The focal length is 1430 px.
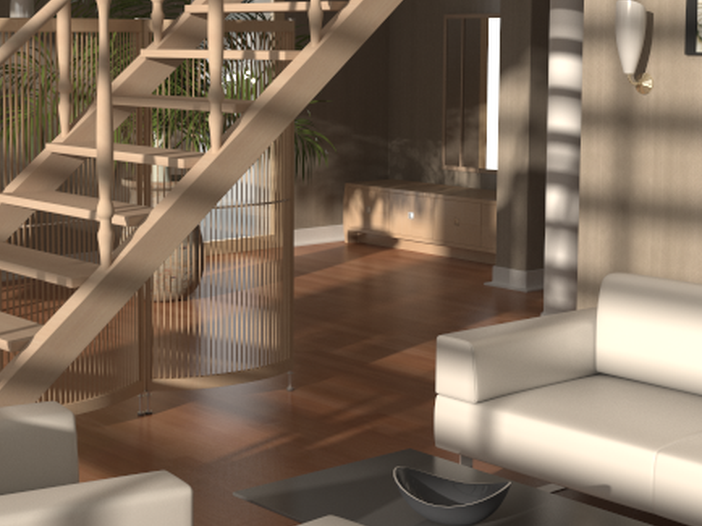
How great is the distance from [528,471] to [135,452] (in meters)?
1.60

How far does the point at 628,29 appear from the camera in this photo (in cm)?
535

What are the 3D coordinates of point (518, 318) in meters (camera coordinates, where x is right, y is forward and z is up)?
(0.93, 8.17, -0.30)

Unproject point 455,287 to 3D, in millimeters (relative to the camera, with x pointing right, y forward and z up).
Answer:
(650, 9124, -148)

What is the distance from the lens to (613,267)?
570 centimetres

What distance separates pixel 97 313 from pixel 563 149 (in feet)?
12.2

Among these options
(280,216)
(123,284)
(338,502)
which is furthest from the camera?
(280,216)

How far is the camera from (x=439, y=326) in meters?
7.92

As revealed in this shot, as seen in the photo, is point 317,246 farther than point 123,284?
Yes

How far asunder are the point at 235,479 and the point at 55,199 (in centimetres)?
119

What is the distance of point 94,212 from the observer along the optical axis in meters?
4.57

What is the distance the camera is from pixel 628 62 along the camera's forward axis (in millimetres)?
5391

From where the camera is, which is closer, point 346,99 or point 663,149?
point 663,149

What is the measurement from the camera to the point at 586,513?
3.96 meters

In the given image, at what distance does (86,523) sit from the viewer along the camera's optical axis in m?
3.08

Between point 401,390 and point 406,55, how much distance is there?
5.11 metres

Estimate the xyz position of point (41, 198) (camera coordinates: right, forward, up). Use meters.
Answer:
(-1.08, 4.91, 0.22)

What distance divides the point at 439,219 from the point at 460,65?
4.11ft

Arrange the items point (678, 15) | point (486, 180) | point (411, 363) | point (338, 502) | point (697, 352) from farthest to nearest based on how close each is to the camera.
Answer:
point (486, 180) → point (411, 363) → point (678, 15) → point (697, 352) → point (338, 502)

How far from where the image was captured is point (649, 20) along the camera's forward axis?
5.45 m

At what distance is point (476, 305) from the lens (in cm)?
854

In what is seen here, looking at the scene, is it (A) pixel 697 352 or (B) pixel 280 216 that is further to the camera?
(B) pixel 280 216

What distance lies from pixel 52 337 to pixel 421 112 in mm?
7124
